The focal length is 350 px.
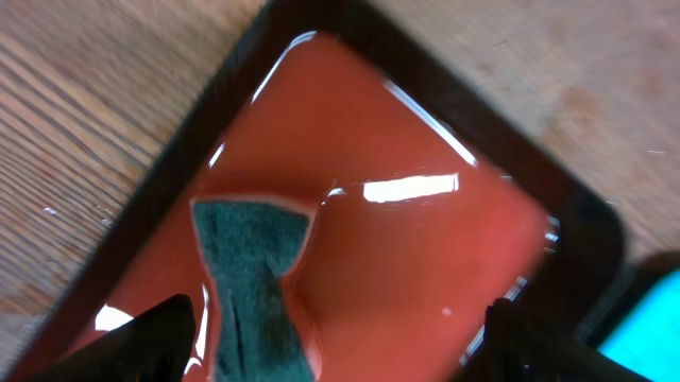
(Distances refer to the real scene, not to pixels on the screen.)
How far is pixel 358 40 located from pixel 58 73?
13.5cm

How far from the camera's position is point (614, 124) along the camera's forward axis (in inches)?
7.42

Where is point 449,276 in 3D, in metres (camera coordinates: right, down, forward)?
(0.057, 0.045, 0.182)

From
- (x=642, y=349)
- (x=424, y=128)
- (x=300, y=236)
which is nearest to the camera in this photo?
(x=300, y=236)

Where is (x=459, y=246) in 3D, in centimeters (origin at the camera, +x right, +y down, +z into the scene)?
(6.2, 2.9, 18.0)

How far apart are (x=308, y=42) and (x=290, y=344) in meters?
0.135

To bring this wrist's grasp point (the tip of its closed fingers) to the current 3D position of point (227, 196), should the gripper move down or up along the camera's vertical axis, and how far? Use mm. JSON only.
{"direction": "up", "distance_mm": 31}

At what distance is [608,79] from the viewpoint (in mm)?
185

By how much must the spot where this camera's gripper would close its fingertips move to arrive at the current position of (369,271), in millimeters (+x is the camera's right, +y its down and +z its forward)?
(15, 7, 81)

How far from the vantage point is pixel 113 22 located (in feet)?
0.497

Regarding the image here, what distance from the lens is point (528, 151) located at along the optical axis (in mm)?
182

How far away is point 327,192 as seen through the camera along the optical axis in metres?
0.168

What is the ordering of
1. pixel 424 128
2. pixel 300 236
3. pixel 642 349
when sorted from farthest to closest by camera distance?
pixel 642 349
pixel 424 128
pixel 300 236

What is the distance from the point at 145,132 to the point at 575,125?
8.64 inches

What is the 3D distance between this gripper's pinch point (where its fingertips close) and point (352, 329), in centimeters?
9.2

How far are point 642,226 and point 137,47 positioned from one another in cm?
28.5

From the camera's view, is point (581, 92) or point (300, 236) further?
point (581, 92)

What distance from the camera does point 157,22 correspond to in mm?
154

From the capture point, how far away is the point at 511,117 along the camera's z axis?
18.0 cm

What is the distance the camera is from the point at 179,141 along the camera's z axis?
0.156 meters

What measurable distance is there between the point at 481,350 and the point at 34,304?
0.738 feet

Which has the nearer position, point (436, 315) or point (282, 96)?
point (282, 96)

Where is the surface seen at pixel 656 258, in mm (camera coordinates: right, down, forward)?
(188, 40, 203)

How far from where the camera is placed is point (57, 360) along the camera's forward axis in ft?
0.530

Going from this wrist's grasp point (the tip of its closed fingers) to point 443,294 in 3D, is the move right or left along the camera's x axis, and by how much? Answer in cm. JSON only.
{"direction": "right", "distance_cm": 5.5}

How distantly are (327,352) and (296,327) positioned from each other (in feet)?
0.113

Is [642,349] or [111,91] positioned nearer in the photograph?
[111,91]
